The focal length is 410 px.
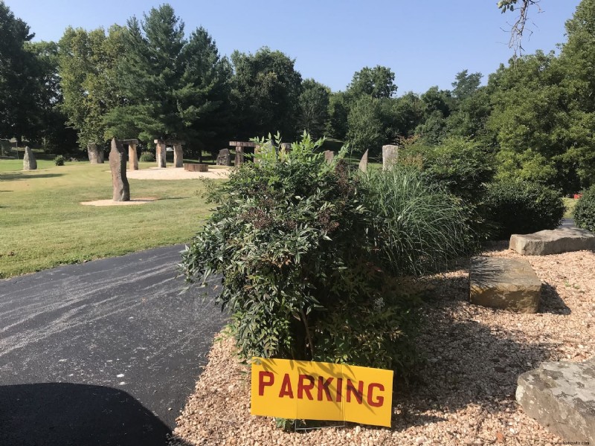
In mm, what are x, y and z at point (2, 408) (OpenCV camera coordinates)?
(-2104, 1324, 2947)

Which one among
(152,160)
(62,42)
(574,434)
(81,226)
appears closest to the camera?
(574,434)

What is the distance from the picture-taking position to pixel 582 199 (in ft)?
27.3

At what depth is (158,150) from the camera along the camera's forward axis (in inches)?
1105

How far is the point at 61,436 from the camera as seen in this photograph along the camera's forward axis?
265 centimetres

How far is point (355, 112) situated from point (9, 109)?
3697cm

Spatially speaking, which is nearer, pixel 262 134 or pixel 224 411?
pixel 224 411

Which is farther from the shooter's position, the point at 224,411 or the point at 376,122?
the point at 376,122

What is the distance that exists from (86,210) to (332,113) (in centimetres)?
5248

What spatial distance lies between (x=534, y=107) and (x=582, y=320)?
13485mm

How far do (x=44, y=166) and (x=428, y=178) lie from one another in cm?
3287

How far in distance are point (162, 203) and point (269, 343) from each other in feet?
42.5

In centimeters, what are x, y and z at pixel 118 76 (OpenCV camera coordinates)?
(-1612, -1317, 3722)

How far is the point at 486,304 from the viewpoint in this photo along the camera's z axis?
166 inches

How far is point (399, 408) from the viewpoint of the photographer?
2.71 m

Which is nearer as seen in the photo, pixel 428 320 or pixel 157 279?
pixel 428 320

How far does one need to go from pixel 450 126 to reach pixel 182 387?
4495 centimetres

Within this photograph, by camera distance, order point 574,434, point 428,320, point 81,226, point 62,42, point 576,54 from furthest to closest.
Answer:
1. point 62,42
2. point 576,54
3. point 81,226
4. point 428,320
5. point 574,434

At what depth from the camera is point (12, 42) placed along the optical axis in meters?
41.9

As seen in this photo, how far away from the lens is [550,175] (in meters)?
14.5

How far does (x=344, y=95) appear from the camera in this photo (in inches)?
2844

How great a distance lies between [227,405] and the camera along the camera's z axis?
2.90 m

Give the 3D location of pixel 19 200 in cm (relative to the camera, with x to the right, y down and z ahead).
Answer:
(-1006, -82, 1495)
